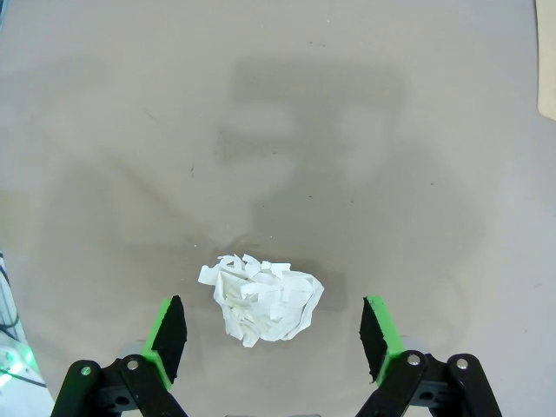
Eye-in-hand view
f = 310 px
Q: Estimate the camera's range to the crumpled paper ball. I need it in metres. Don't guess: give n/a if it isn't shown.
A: 0.128 meters
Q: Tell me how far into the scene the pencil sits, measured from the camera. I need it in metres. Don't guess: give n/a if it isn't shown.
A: n/a
